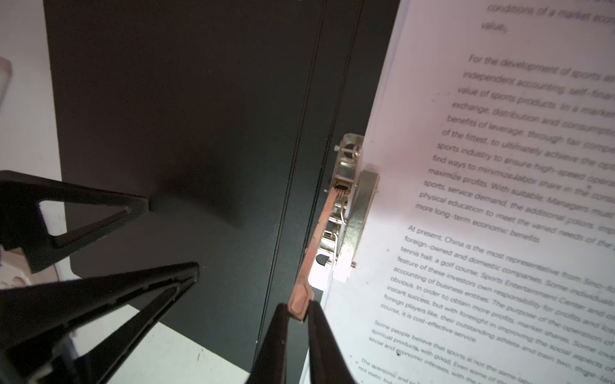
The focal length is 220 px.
**Depth reading at the files at (482, 232)?**
roughly 11.7 centimetres

**Depth reading at the metal spine clip at (348, 206)?**
roughly 13.5 centimetres

**Depth reading at point (214, 205)?**
roughly 16.8 centimetres

**Depth reading at point (198, 295)?**
roughly 19.3 centimetres

**Depth reading at point (489, 281)?**
roughly 12.1 centimetres

**Depth reading at point (331, 21)?**
roughly 11.9 centimetres

**I'm trying to figure out if point (372, 65) or point (421, 371) is closer to the camera. Which?**
point (372, 65)

